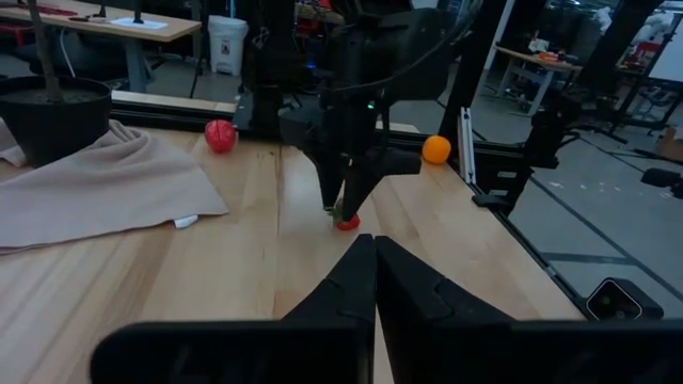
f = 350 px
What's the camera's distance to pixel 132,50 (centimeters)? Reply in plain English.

Looking through the camera, pixel 132,50 is about 220.9 cm away.

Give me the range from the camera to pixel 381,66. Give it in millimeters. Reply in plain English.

Pixel 381,66 lies at roughly 317 mm from the camera.

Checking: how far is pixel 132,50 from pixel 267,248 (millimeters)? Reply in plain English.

A string stretched from pixel 132,50 to pixel 267,248 would measure 2436 mm.

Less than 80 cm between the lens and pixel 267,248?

Yes

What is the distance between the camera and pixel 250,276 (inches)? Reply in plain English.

The distance between the lens and pixel 250,276 is 13.6 in.

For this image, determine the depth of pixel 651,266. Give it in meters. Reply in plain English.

Measured from the camera, pixel 651,266 is 2.112 m away.

